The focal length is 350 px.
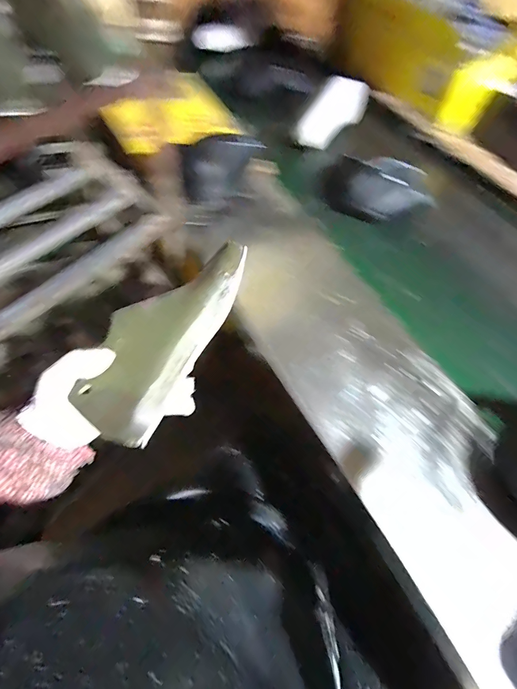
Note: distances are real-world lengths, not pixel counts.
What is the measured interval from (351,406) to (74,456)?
0.343 meters

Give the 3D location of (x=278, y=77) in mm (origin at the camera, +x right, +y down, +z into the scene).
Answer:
(63, -843, 1106)

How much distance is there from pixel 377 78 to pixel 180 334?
1116 mm

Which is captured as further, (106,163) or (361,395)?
(106,163)

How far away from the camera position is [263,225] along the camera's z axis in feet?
2.336

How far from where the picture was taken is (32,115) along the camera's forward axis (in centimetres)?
38.5

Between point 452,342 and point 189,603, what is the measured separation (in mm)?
657

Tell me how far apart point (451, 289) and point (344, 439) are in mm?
446

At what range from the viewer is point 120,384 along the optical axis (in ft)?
1.080

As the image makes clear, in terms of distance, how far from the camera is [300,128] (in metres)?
0.786

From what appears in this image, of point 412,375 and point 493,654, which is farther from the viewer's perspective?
point 412,375

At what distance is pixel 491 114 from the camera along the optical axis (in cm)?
78.4

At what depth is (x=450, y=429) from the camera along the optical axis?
46.0 centimetres

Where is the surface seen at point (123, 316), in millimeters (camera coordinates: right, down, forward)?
(-141, -30, 368)

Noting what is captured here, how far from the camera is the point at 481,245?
26.18 inches

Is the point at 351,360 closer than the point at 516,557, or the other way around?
the point at 516,557

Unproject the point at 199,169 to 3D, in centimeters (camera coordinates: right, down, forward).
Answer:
(-10.5, -31.0, 61.9)

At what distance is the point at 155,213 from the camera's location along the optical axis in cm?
59.6

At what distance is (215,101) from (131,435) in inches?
36.18

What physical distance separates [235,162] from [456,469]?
1.968ft

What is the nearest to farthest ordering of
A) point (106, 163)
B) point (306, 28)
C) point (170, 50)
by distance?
point (106, 163)
point (170, 50)
point (306, 28)

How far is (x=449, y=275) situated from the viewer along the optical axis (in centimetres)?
70.1

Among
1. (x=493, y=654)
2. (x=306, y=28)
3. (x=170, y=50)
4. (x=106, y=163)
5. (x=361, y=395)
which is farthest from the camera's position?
(x=306, y=28)
